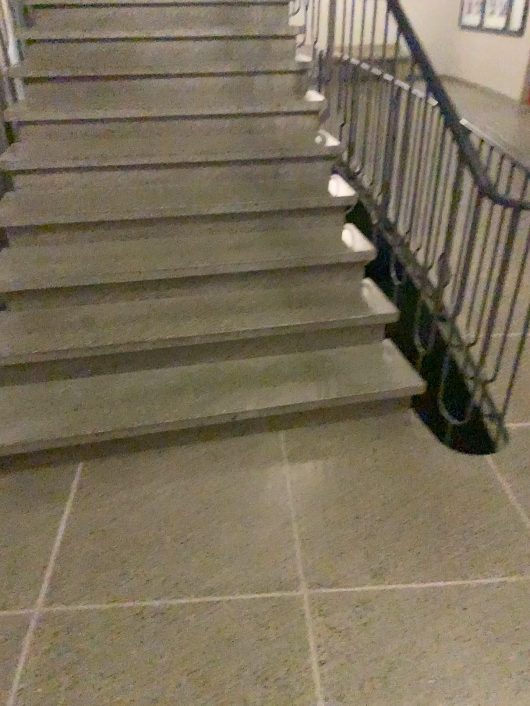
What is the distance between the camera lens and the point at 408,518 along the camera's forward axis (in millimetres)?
1865

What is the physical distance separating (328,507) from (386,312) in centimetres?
92

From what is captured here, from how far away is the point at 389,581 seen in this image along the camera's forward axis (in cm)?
166

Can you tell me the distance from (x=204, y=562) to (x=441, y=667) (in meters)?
0.69

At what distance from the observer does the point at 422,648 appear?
1.49 m

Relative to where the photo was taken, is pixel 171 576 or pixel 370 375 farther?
pixel 370 375

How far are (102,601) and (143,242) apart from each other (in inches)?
58.7

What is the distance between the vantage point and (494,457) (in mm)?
2127

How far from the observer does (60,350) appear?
224 centimetres

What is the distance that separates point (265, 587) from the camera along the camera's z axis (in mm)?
1640

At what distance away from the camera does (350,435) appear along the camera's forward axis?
2.22 meters

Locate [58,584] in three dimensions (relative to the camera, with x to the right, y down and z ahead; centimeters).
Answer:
(-58, 67, 165)

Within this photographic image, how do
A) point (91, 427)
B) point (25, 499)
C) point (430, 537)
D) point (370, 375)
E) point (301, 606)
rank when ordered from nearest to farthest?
point (301, 606), point (430, 537), point (25, 499), point (91, 427), point (370, 375)

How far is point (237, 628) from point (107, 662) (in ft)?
1.08

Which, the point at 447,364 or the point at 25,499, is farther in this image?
the point at 447,364

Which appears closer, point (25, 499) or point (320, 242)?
point (25, 499)

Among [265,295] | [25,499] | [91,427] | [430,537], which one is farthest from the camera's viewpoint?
[265,295]

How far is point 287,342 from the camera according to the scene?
2.45 metres

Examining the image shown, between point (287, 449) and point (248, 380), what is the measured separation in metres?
0.31

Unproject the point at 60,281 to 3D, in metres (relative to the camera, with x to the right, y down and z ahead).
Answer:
(-0.85, -0.27, 2.45)

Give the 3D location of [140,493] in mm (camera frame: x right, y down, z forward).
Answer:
(-410, 495, 1957)

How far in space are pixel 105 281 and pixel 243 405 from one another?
83 cm

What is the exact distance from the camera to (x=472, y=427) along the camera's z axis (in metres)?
2.13
